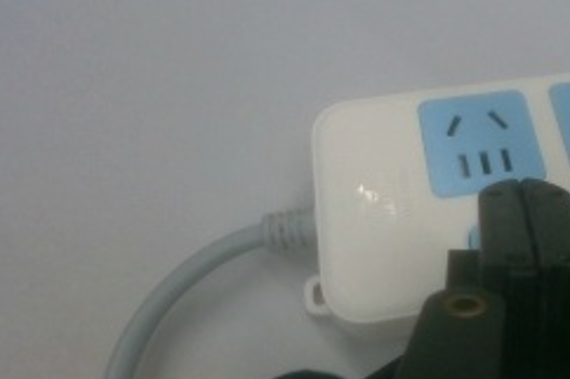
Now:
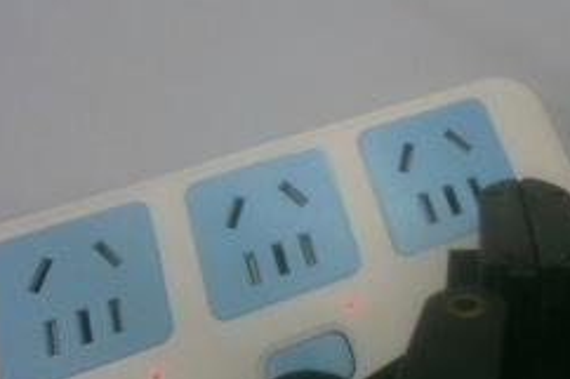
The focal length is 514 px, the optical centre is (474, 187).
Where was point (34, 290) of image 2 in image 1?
[450, 135]
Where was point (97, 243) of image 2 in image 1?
[490, 112]
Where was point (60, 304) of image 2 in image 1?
[468, 146]
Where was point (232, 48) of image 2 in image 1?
[532, 16]
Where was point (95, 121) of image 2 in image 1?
[434, 51]
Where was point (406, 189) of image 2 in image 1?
out of view
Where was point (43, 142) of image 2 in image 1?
[399, 60]
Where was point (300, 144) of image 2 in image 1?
out of view
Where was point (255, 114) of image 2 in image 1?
[550, 64]
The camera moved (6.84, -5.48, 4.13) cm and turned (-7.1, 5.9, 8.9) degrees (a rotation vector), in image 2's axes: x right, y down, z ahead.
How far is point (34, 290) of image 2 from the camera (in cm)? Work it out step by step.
Match in image 1: (450, 135)
Lens distortion: too large to triangulate
Estimated depth ≈ 11.0 cm
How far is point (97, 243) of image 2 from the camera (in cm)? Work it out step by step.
Match in image 1: (490, 112)
Lens distortion: small
Corrected for the turn = (490, 112) rotated by (7.1, -5.9, -8.9) degrees = (420, 48)
Disparity in x = 420 - 97 = 323 px
Pixels from centre = 420 - 474 = -54 px
Depth = (focal length · move right - pixels from centre · move ahead) / disparity = (514 · 6.84 - (-54) · 4.13) / 323 = (3515.76 - (-223.02)) / 323 = 3738.78 / 323 = 11.6 cm
